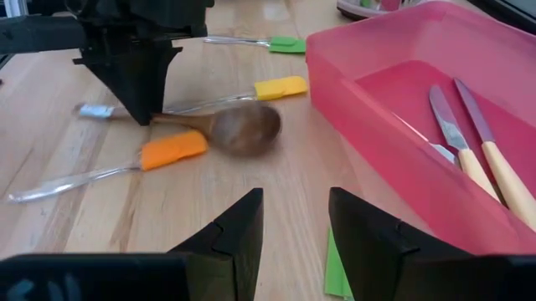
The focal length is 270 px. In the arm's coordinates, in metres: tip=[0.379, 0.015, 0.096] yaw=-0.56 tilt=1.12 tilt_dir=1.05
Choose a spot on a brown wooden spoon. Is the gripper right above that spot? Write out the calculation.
Brown wooden spoon: pixel (243, 126)
Where the gripper would land: (296, 279)
Offset right in the picture ≈ -0.042 m
Offset up in the picture ≈ 0.132 m
Picture right, in the arm's axes = (cos(yaw), sin(yaw)) = (cos(-0.56), sin(-0.56)) = (0.847, -0.531)
Picture up, in the arm's axes = (-sin(yaw), cos(yaw)) = (0.531, 0.847)
Move = offset right * picture right + offset up * picture up = -0.042 * (0.847, -0.531) + 0.132 * (0.531, 0.847) = (0.035, 0.134) m
Target = tip + move = (0.379, 0.015) + (0.035, 0.134) = (0.414, 0.149) m
Length of the move = sqrt(0.035^2 + 0.134^2) = 0.138 m
Lined up (within 0.02 m)? 0.138 >= 0.02, so no
